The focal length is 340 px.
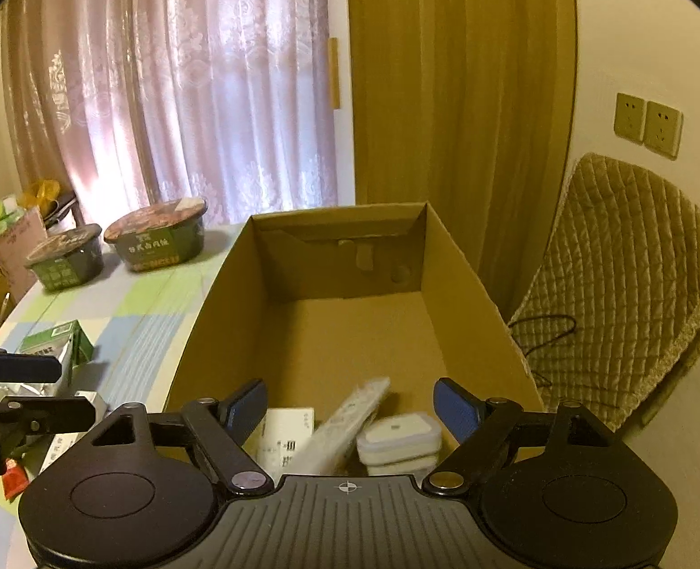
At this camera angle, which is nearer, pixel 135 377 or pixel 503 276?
pixel 135 377

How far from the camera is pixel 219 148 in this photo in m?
1.384

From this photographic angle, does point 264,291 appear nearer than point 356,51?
Yes

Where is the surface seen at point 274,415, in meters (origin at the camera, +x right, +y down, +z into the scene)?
(-0.066, 0.113, 0.273)

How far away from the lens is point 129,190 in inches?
52.06

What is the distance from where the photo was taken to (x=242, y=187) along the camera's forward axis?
59.03 inches

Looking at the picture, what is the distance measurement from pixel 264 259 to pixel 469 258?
54.8cm

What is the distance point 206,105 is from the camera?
4.092 ft

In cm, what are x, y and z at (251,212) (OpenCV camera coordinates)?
(-47.8, -35.5, 156.5)

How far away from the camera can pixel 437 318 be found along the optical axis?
377 mm

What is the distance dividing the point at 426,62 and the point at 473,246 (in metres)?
0.435

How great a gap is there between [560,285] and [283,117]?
4.068 feet

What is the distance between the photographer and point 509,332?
197mm

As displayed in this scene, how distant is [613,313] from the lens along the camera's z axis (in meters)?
0.465

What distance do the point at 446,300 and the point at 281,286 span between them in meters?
0.215

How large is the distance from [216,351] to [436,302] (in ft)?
0.818

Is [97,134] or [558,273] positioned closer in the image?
[558,273]

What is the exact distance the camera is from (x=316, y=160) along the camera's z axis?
143.7 cm

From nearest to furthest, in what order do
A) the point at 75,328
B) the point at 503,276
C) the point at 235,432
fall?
the point at 235,432
the point at 75,328
the point at 503,276

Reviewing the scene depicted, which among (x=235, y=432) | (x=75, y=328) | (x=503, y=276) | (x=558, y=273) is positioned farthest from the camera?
(x=503, y=276)

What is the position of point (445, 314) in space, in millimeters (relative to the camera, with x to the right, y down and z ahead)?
(100, 31, 344)

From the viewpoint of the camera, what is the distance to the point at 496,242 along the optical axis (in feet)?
2.519

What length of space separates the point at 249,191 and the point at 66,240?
107.2 cm
